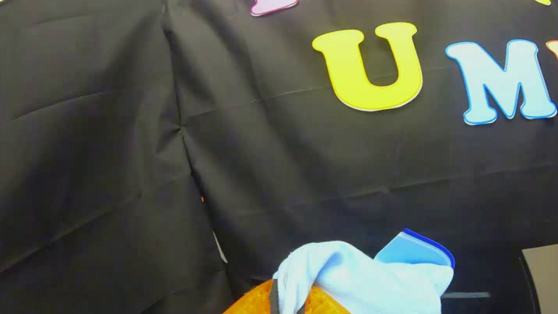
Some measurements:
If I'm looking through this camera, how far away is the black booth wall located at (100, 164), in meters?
approx. 0.535 m

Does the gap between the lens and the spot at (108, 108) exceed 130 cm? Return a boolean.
false

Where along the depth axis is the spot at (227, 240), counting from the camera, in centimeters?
approx. 80.8 cm

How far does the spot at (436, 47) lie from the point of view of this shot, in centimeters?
approx. 57.7 cm

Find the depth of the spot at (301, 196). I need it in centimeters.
approx. 77.4 cm

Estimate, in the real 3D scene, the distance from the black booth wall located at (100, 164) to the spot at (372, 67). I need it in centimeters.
approx. 81.6 cm

